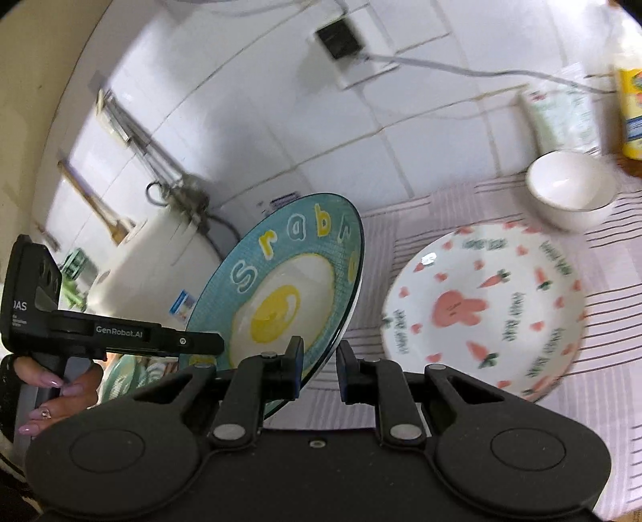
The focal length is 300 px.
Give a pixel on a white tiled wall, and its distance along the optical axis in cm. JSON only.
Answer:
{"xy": [281, 100], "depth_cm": 37.4}

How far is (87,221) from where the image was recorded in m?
0.71

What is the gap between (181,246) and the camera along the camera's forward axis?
18.49 inches

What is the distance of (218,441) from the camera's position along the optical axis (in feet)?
0.17

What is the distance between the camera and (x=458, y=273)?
0.955 feet

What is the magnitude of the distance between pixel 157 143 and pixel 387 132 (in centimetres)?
41.9

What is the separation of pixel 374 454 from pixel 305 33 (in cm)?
42.3

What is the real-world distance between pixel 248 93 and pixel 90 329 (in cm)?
37.9

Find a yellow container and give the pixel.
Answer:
[630, 113]

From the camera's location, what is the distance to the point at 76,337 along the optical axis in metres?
0.15

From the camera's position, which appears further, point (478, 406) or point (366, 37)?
point (366, 37)

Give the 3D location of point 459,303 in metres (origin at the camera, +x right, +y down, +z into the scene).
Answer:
(0.140, 0.023, 0.271)

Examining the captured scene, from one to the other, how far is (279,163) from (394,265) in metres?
0.25

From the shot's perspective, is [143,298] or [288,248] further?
[143,298]

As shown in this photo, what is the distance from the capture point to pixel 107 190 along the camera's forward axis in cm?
58.8

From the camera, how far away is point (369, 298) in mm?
365

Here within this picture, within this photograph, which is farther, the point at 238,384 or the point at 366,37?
the point at 366,37

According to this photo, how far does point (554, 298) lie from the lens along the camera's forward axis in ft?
0.67

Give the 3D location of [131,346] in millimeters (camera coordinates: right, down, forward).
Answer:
(-135, 48, 181)
